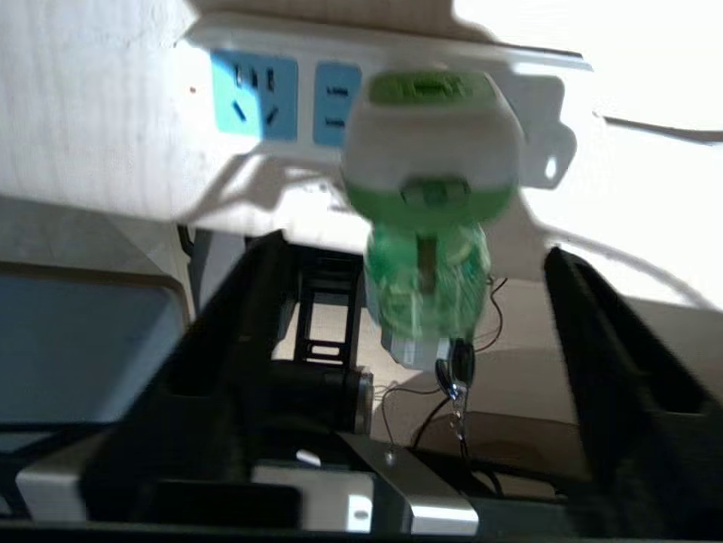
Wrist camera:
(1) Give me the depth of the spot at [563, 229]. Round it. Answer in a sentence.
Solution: From the lens, the spot at [563, 229] is about 0.24 m away.
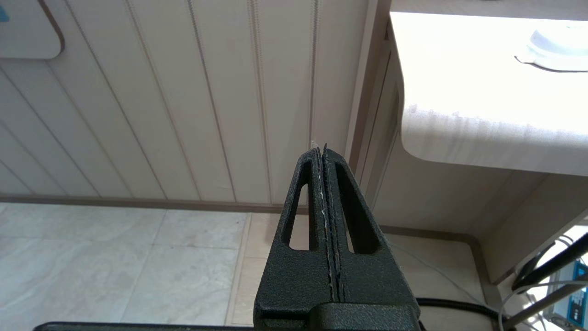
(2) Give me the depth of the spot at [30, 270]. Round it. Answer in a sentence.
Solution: From the lens, the spot at [30, 270] is about 0.93 m away.
